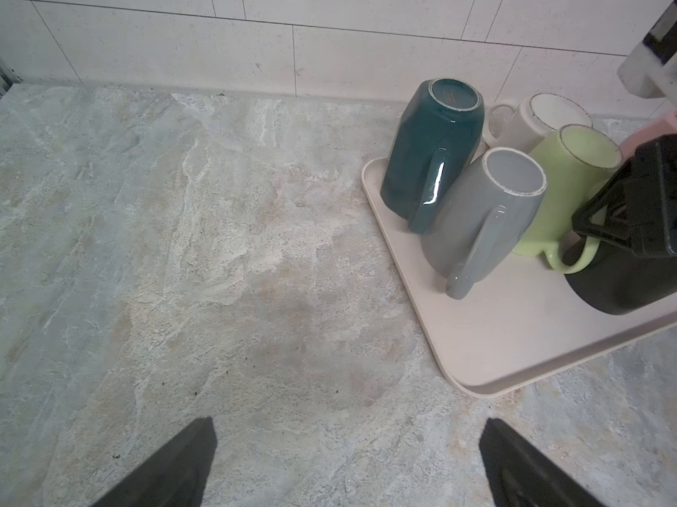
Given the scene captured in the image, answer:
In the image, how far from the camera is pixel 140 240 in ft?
0.942

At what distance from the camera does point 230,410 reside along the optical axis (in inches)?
8.50

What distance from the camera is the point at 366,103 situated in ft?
1.465

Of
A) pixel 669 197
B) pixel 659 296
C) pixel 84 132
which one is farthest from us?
pixel 84 132

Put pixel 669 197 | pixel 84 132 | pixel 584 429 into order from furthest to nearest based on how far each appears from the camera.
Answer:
pixel 84 132 > pixel 584 429 > pixel 669 197

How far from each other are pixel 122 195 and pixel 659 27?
0.467 m

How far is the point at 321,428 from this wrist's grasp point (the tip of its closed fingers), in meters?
0.141

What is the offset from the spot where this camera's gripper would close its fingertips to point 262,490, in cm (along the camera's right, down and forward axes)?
(-5.6, 9.9, 9.9)

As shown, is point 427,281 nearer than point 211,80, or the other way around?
point 427,281

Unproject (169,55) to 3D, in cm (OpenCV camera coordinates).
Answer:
(-23.3, -25.6, 41.5)

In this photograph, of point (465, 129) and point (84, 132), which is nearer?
point (465, 129)

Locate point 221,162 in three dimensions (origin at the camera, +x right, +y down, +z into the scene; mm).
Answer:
(-139, -101, 350)

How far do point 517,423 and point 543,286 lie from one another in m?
0.137

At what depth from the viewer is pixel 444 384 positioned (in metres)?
0.233

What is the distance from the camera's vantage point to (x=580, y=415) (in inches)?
8.91

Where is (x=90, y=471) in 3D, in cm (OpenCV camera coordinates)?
(-16.8, 13.9, 19.2)

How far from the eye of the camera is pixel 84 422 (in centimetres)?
20.7

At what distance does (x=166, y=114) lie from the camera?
1.270 ft

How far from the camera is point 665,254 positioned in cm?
17.3

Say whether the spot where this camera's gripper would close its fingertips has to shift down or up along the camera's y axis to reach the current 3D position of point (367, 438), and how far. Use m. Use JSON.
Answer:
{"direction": "down", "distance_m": 0.079}

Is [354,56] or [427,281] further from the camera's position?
[354,56]

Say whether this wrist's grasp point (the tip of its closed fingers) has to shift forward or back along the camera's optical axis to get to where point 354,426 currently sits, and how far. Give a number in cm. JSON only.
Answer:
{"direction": "forward", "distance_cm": 12.2}

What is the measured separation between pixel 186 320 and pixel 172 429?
0.078 metres

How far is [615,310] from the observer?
0.883 feet

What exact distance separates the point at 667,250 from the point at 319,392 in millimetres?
255

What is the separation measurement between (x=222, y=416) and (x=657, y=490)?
0.342 m

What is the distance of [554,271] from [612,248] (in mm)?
55
